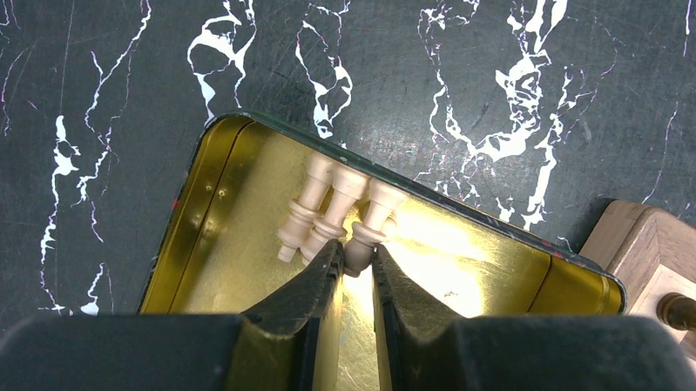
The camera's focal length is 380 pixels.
The left/right displacement of the gold tray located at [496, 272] relative to the tool tip is 2.8 in to the right.
The board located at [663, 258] lies roughly 5.8 in from the fingertips.
The approach-axis offset between the TCP and the gold tray is 0.6 in.
